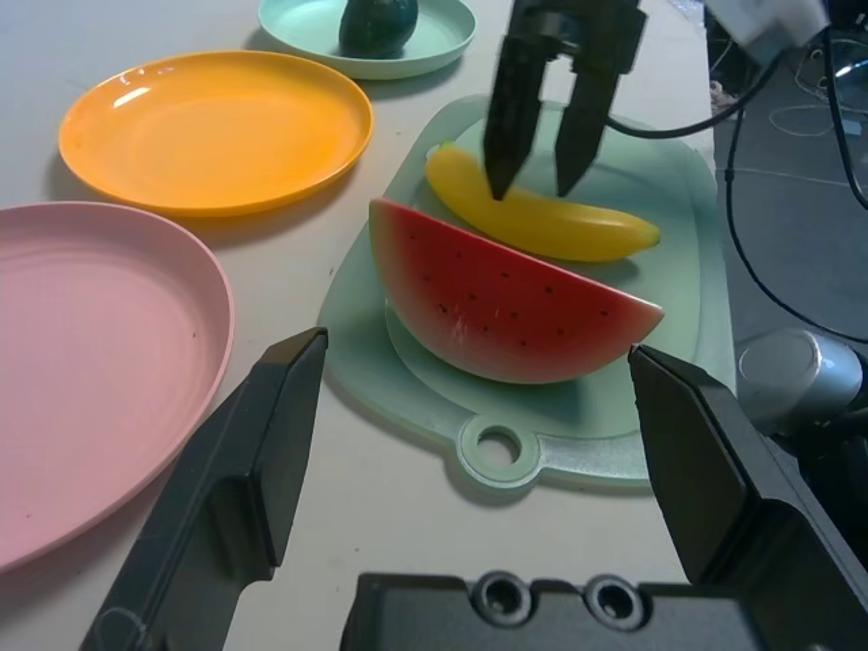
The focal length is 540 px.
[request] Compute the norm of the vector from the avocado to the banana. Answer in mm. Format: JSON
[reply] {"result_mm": 251}
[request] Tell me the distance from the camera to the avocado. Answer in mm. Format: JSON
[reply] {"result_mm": 417}
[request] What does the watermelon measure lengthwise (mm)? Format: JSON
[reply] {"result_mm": 101}
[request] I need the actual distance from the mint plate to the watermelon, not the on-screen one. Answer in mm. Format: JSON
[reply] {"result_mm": 360}
